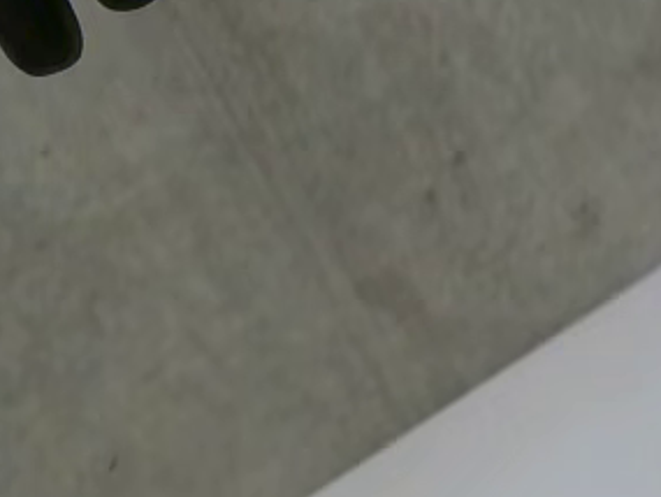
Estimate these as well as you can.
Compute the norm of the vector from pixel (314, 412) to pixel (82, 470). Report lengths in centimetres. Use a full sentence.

The distance of pixel (314, 412) from pixel (82, 470) is about 17.3 cm.

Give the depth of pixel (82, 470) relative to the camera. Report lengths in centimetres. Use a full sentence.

From the lens, pixel (82, 470) is about 66.2 cm away.

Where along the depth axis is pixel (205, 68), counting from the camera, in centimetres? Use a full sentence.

The z-distance from the camera to pixel (205, 68) is 68.3 cm.

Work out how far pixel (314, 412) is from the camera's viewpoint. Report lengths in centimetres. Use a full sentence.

Pixel (314, 412) is at a depth of 70.0 cm.

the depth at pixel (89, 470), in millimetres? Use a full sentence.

Looking through the camera, pixel (89, 470) is about 663 mm away.

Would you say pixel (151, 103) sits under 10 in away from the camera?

nope

